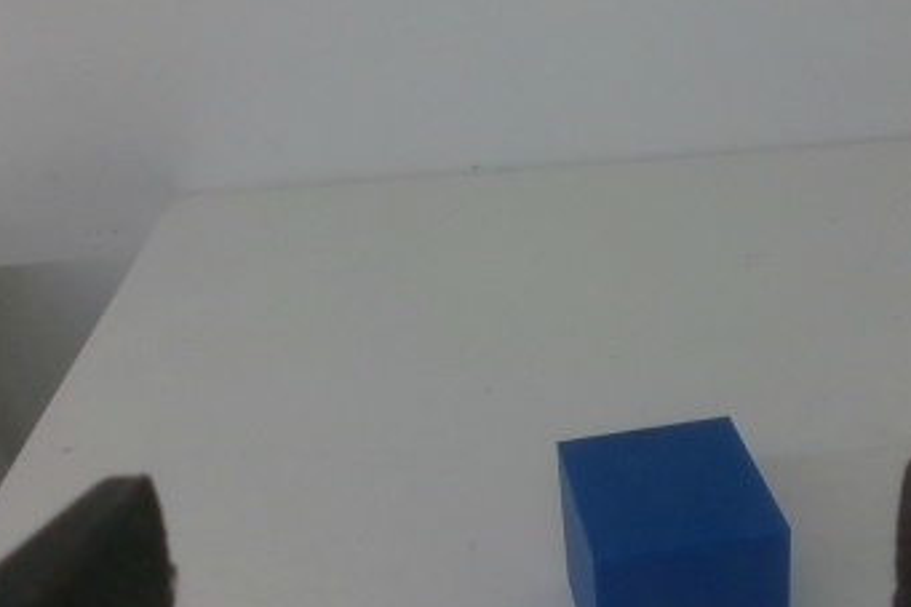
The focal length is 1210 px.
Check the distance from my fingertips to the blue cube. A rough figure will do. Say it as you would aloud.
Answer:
Eighteen centimetres
